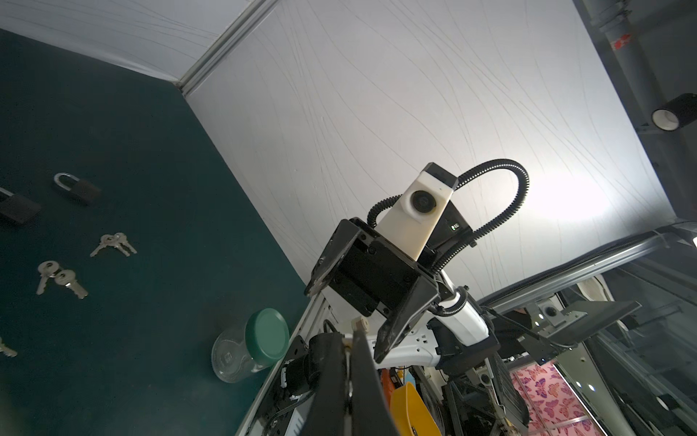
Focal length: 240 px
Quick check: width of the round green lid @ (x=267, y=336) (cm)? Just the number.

7.8

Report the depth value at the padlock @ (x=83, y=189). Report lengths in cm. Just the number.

37.2

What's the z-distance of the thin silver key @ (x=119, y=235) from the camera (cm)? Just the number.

39.0

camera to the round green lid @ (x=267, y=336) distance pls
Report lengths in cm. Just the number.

40.0

